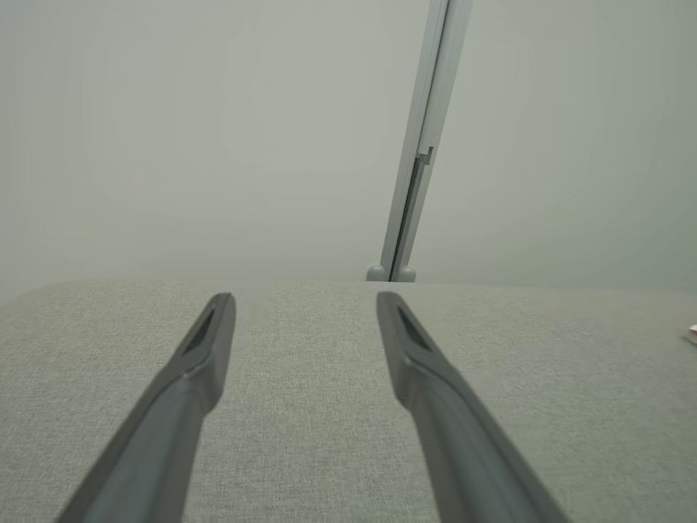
**Which of the point at x=584, y=107 and the point at x=55, y=67 is at the front, depth-wise?**
the point at x=55, y=67

**Compare the point at x=208, y=128 with the point at x=337, y=457: which one is closer to the camera?**
the point at x=337, y=457

**Find the distance between the point at x=208, y=128 and the point at x=560, y=74. [centimeters]**
65.9 centimeters

**dist the point at x=459, y=341 to the point at x=337, y=457 (centimeters)?**
18.5 centimeters

**Ranking the point at x=56, y=263 and the point at x=459, y=341 by distance from the camera, which comes out farther?**
the point at x=56, y=263

**Find the distance between the point at x=56, y=263 and the point at x=584, y=107. [centimeters]**
112.3 centimeters

